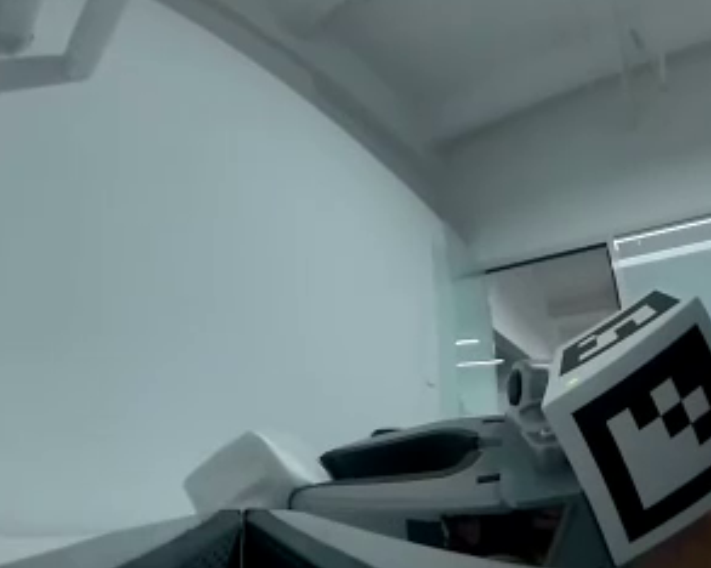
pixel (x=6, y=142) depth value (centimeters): 55.1
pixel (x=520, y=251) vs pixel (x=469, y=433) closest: pixel (x=469, y=433)
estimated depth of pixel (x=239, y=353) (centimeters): 95.1
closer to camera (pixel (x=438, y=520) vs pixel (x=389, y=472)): pixel (x=438, y=520)
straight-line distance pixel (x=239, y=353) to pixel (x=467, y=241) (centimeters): 227.4
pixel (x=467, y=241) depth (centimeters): 284.8
